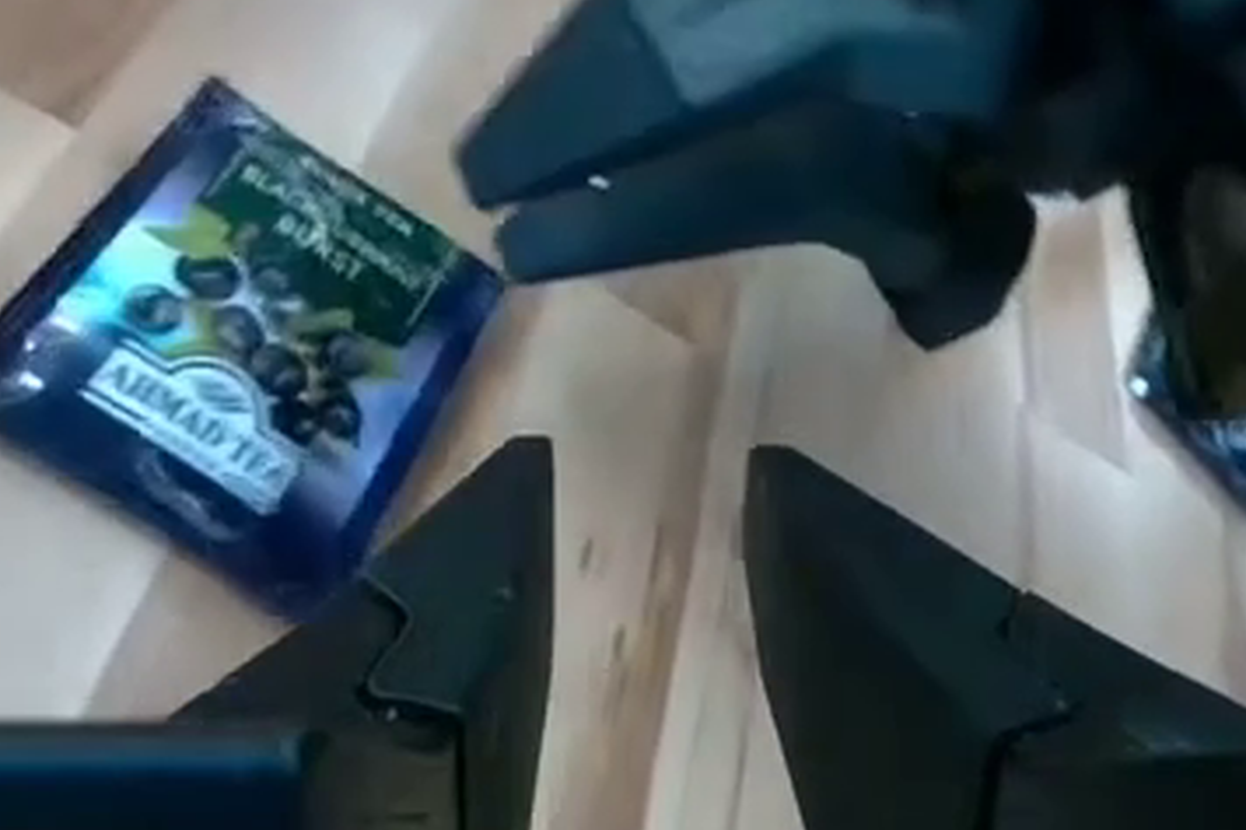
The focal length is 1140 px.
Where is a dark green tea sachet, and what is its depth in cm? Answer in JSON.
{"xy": [215, 362], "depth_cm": 17.7}
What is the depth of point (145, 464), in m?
0.164
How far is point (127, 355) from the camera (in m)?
0.170
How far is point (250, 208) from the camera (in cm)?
19.5
